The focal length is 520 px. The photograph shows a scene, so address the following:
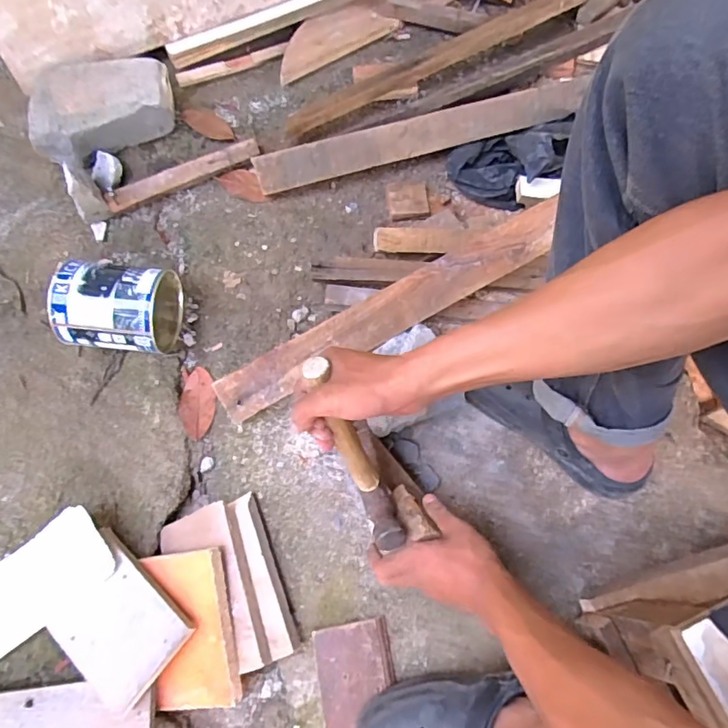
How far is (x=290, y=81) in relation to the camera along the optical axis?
2.765 ft

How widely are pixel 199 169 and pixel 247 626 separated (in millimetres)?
633

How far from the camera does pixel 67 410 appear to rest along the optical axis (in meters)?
0.691

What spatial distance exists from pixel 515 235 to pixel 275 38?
1.811 ft

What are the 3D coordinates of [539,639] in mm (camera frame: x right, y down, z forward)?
(124, 195, 365)

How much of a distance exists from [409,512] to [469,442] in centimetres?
17.4

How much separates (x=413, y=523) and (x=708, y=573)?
30.4 centimetres

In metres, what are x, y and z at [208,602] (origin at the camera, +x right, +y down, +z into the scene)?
(-0.174, 0.266, 0.578)

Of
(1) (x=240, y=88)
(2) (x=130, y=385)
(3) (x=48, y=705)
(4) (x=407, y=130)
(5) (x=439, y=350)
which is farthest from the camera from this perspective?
(1) (x=240, y=88)

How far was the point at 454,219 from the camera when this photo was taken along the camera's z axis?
0.754m

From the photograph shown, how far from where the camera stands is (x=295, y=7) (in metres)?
0.869

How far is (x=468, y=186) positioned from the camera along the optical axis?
780 mm

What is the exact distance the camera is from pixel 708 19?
0.924ft

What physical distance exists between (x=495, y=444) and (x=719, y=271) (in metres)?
0.427

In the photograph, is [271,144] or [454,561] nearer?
[454,561]

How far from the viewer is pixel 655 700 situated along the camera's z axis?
0.975ft

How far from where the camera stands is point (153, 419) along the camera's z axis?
0.688m

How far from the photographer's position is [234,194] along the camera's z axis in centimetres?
79.1

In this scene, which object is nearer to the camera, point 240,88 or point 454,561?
point 454,561

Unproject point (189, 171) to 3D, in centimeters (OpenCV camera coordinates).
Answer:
(-26.2, -28.9, 77.6)

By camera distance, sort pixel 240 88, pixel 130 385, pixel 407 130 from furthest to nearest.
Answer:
pixel 240 88 > pixel 407 130 > pixel 130 385

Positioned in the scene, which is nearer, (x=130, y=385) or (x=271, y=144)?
(x=130, y=385)

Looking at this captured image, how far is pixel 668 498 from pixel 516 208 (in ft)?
1.531
